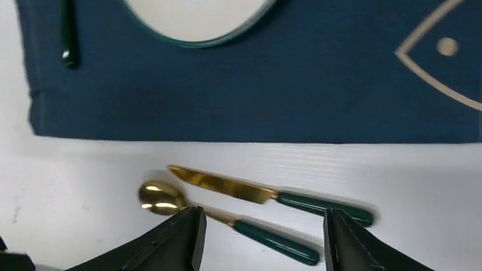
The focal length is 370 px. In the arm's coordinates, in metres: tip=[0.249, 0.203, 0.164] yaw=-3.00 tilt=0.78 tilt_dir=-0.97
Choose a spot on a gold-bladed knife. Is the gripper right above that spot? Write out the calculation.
Gold-bladed knife: pixel (241, 189)
Going straight down, the gripper lands at: (349, 163)
Offset right in the picture ≈ -0.094 m
Offset up in the picture ≈ -0.030 m
Picture right, in the arm's axes = (cos(yaw), sin(yaw)) = (cos(-3.00), sin(-3.00)) = (-0.990, -0.141)
Picture up, in the arm's axes = (-sin(yaw), cos(yaw)) = (0.141, -0.990)
Move = offset right · picture right + offset up · picture up = -0.094 · (-0.990, -0.141) + (-0.030) · (0.141, -0.990) = (0.089, 0.043) m
Goal = tip + move = (0.249, 0.203) + (0.089, 0.043) = (0.338, 0.246) m
Distance to move = √(0.089² + 0.043²) = 0.099 m
Lined up (within 0.02 m)? 0.099 ≥ 0.02, so no
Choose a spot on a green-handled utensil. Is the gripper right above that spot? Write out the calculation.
Green-handled utensil: pixel (69, 52)
Going straight down, the gripper lands at: (349, 163)
Offset right in the picture ≈ -0.279 m
Offset up in the picture ≈ 0.095 m
Picture right, in the arm's axes = (cos(yaw), sin(yaw)) = (cos(-3.00), sin(-3.00)) = (-0.990, -0.141)
Picture up, in the arm's axes = (-sin(yaw), cos(yaw)) = (0.141, -0.990)
Move = offset right · picture right + offset up · picture up = -0.279 · (-0.990, -0.141) + 0.095 · (0.141, -0.990) = (0.290, -0.055) m
Goal = tip + move = (0.249, 0.203) + (0.290, -0.055) = (0.539, 0.148) m
Distance to move = √(0.290² + (-0.055)²) = 0.295 m
Lined up (within 0.02 m)? 0.295 ≥ 0.02, so no
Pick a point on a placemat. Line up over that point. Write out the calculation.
Placemat: pixel (383, 45)
Going straight down, the gripper lands at: (349, 163)
Offset right in the picture ≈ 0.022 m
Offset up in the picture ≈ 0.086 m
Picture right, in the arm's axes = (cos(yaw), sin(yaw)) = (cos(-3.00), sin(-3.00)) = (-0.990, -0.141)
Picture up, in the arm's axes = (-sin(yaw), cos(yaw)) = (0.141, -0.990)
Move = offset right · picture right + offset up · picture up = 0.022 · (-0.990, -0.141) + 0.086 · (0.141, -0.990) = (-0.010, -0.088) m
Goal = tip + move = (0.249, 0.203) + (-0.010, -0.088) = (0.239, 0.115) m
Distance to move = √((-0.010)² + (-0.088)²) = 0.089 m
Lined up before moving (within 0.02 m)? 0.089 ≥ 0.02, so no
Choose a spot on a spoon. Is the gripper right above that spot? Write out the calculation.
Spoon: pixel (160, 197)
Going straight down, the gripper lands at: (349, 163)
Offset right in the picture ≈ -0.177 m
Offset up in the picture ≈ -0.043 m
Picture right, in the arm's axes = (cos(yaw), sin(yaw)) = (cos(-3.00), sin(-3.00)) = (-0.990, -0.141)
Picture up, in the arm's axes = (-sin(yaw), cos(yaw)) = (0.141, -0.990)
Move = offset right · picture right + offset up · picture up = -0.177 · (-0.990, -0.141) + (-0.043) · (0.141, -0.990) = (0.169, 0.068) m
Goal = tip + move = (0.249, 0.203) + (0.169, 0.068) = (0.418, 0.271) m
Distance to move = √(0.169² + 0.068²) = 0.182 m
Lined up (within 0.02 m)? 0.182 ≥ 0.02, so no
